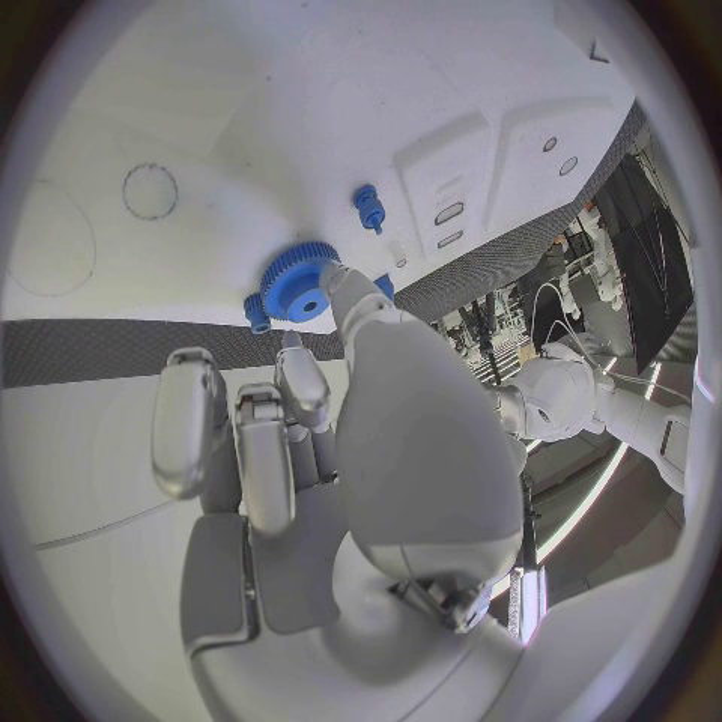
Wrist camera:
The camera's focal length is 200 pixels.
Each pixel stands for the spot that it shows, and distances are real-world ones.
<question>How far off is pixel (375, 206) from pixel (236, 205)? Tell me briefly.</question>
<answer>Straight-line distance, pixel (236, 205) to pixel (375, 206): 6.7 centimetres.</answer>
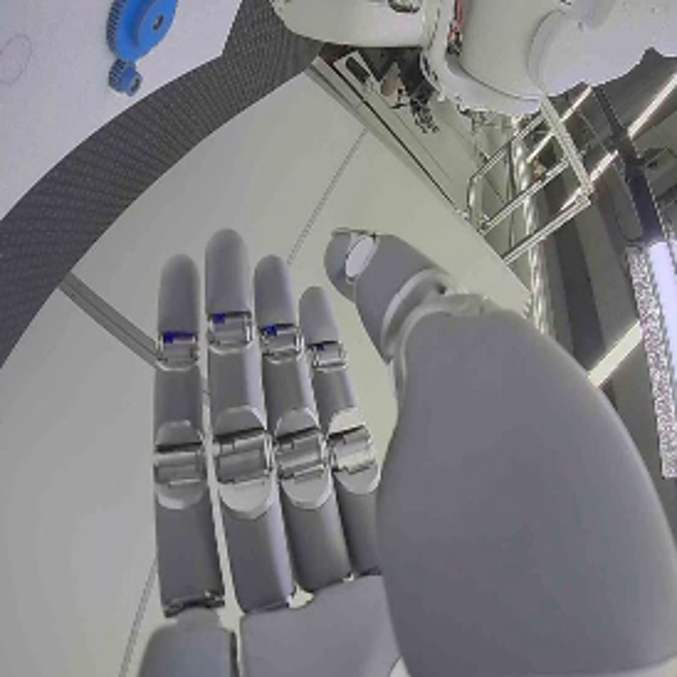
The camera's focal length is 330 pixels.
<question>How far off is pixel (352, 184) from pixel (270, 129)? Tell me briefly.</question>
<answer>Straight-line distance, pixel (270, 129) to pixel (352, 184): 36.9 centimetres.</answer>
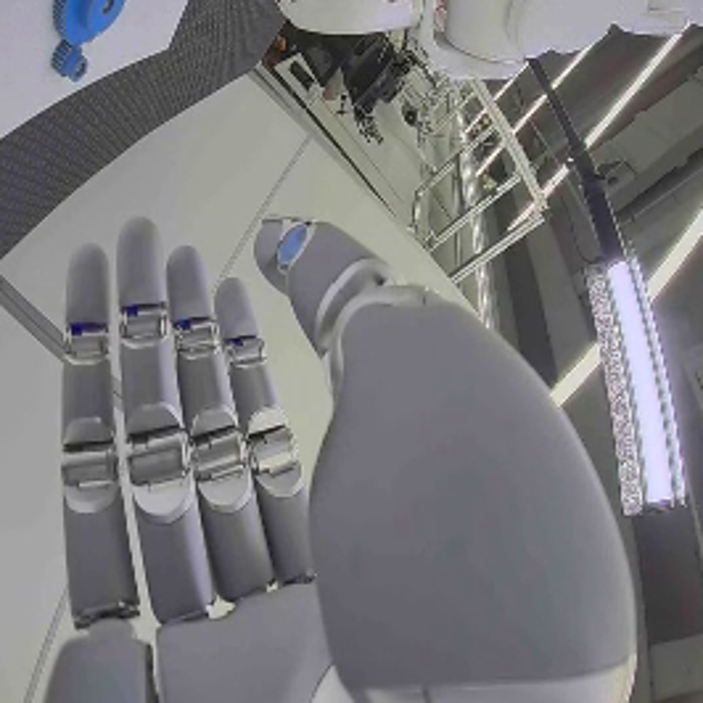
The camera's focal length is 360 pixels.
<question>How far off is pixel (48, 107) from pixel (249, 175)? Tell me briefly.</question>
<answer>Straight-line distance, pixel (249, 175) to pixel (48, 107): 113.5 centimetres.</answer>
